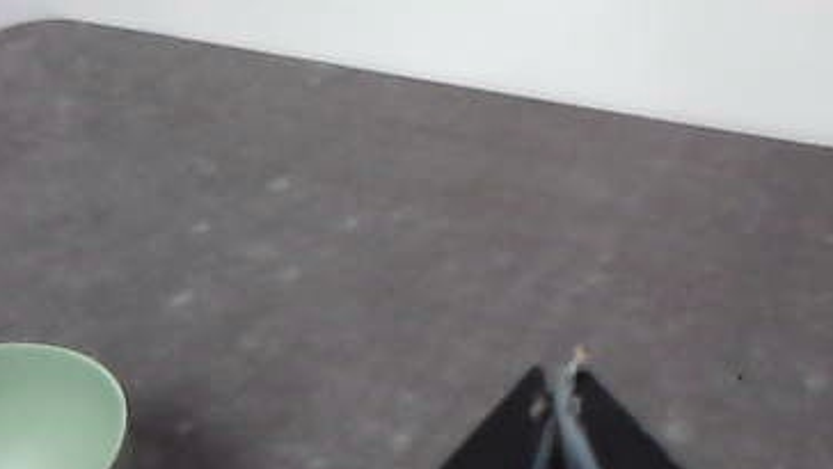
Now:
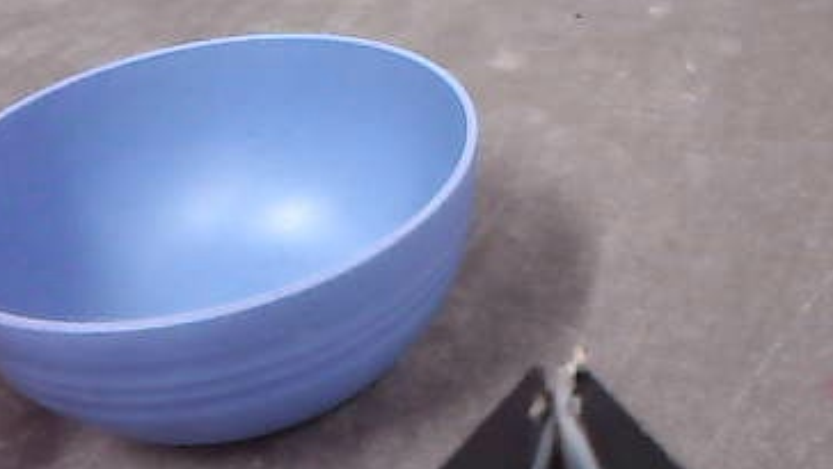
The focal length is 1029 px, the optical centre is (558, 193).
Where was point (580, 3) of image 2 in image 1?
[743, 361]
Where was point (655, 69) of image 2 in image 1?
[811, 468]
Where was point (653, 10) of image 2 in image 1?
[810, 383]
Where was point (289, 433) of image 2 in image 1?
out of view
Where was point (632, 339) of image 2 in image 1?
out of view
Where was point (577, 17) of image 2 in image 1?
[741, 380]
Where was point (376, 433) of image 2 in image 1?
out of view
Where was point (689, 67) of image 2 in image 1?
out of view
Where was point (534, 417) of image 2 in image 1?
on the gripper
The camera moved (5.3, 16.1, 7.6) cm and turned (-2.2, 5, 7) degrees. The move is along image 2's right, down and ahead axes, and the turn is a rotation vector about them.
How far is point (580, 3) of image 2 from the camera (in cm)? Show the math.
Match in image 1: (743, 361)
Lens distortion: small
Without the rotation = (743, 361) rotated by (2.2, -5, -7) degrees = (667, 301)
Shift in y = 301 - 3 = 298 px
Pixels from centre = 301 - 193 = 108 px
Depth = (focal length * move down - pixels from centre * move ahead) / shift = (1029 * 16.1 - 108 * 7.6) / 298 = (16566.9 - 820.8) / 298 = 15746.1 / 298 = 52.8 cm
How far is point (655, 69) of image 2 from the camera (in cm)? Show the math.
Match in image 1: (811, 468)
Lens distortion: small
Without the rotation = (811, 468) rotated by (2.2, -5, -7) degrees = (744, 395)
Shift in y = 395 - 69 = 326 px
Pixels from centre = 395 - 193 = 202 px
Depth = (focal length * move down - pixels from centre * move ahead) / shift = (1029 * 16.1 - 202 * 7.6) / 326 = (16566.9 - 1535.2) / 326 = 15031.7 / 326 = 46.1 cm
